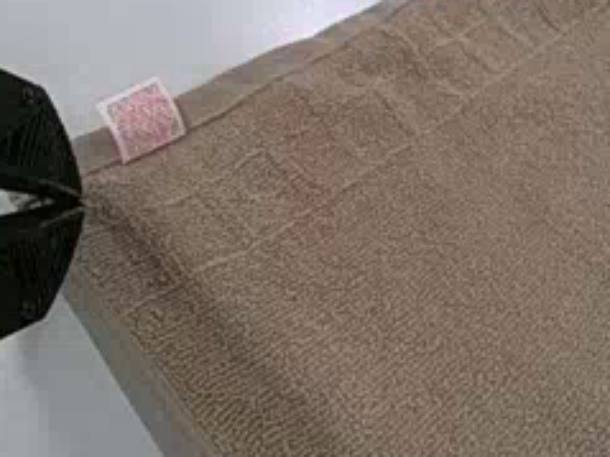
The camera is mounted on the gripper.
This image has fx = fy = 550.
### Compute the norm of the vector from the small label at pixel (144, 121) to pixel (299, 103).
0.067 metres

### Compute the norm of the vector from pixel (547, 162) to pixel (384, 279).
0.104 metres

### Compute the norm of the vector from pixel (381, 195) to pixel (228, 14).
0.113 metres

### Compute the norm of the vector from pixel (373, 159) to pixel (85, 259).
0.124 metres

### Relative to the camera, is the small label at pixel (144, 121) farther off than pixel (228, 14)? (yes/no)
No

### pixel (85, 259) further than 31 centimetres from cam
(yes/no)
No

